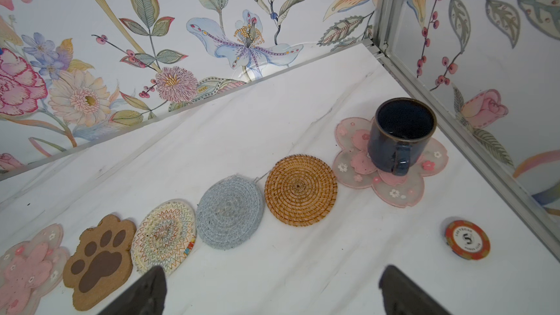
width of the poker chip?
42mm

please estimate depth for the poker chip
243mm

